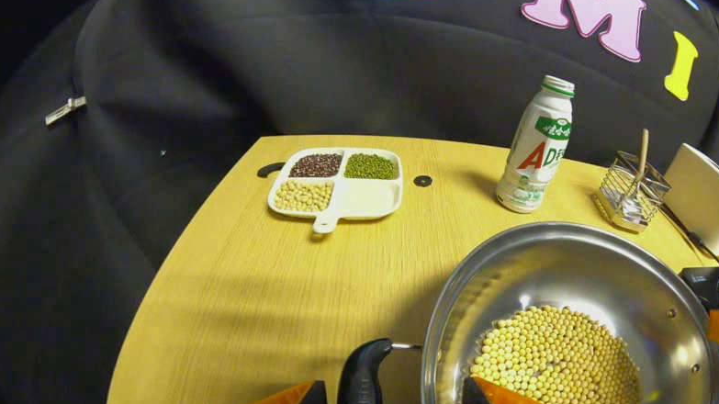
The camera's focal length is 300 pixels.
Query: How far does the steel pot at pixel (587, 269) lie from the point of view of this shot?
Result: 205 mm
Query: Give me the depth of the point at (335, 272).
Result: 268 mm
Query: Give me the range from the camera to the point at (556, 305).
Result: 214 mm
Query: Give me the range from the camera to the point at (482, 169).
Result: 449 mm
Query: Camera-to-point at (251, 327) range?
Result: 215 mm
Query: closer one? the point at (517, 168) / the point at (547, 99)
Result: the point at (547, 99)
Query: Are the camera and the point at (253, 282) more than 630 mm apart? Return a boolean.
Result: false
